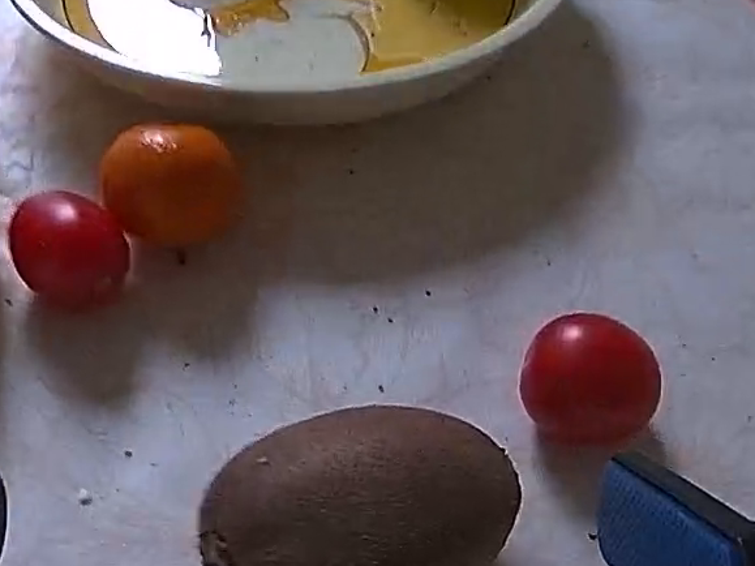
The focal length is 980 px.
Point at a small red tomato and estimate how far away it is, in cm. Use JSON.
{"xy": [588, 380], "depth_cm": 21.6}
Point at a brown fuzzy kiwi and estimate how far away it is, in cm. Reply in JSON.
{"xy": [356, 509], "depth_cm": 18.3}
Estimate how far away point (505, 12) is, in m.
0.326
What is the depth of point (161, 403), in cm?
23.7
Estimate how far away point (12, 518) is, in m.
0.216
